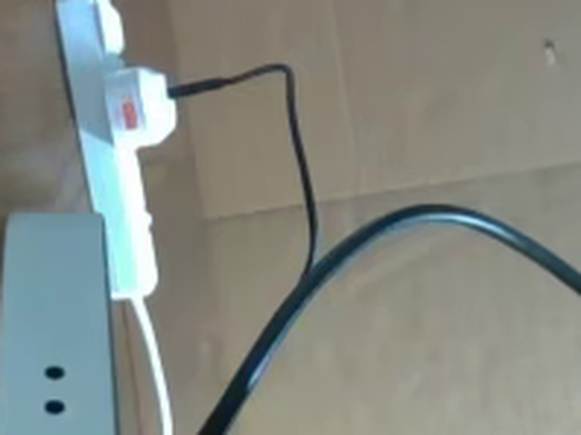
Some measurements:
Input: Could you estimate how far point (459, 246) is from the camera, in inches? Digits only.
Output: 42.2
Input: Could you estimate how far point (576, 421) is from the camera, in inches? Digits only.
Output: 42.5
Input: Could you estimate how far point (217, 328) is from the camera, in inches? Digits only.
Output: 42.2
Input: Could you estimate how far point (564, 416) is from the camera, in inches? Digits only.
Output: 42.5
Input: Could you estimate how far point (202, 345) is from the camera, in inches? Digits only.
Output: 38.4
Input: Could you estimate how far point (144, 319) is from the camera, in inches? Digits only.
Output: 28.8
